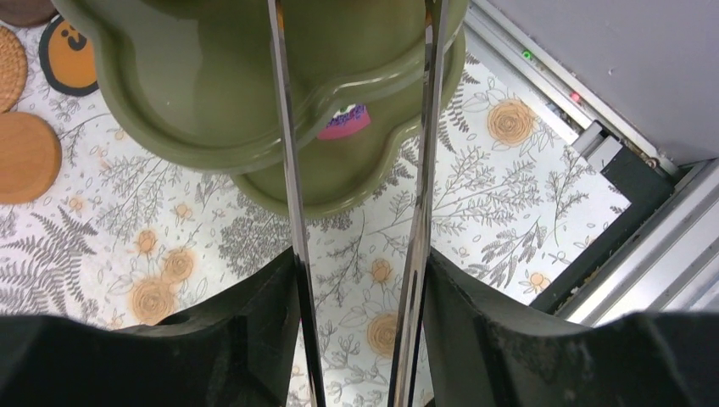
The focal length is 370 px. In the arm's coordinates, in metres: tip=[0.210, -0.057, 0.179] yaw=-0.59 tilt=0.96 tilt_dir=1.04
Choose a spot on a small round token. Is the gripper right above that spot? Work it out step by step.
Small round token: pixel (30, 156)
Going straight down, the gripper lands at: (378, 244)
Offset right in the picture ≈ -0.334 m
Offset up in the picture ≈ 0.085 m
Picture right, in the arm's axes = (cos(yaw), sin(yaw)) = (cos(-0.59), sin(-0.59)) = (0.831, -0.556)
Picture up, in the arm's axes = (-sin(yaw), cos(yaw)) = (0.556, 0.831)
Move = offset right · picture right + offset up · picture up = -0.334 · (0.831, -0.556) + 0.085 · (0.556, 0.831) = (-0.230, 0.256) m
New position = tip + move = (0.210, -0.057) + (-0.230, 0.256) = (-0.020, 0.199) m
Distance to move = √((-0.230)² + 0.256²) = 0.344 m
Lined up (within 0.02 m)? 0.344 ≥ 0.02, so no
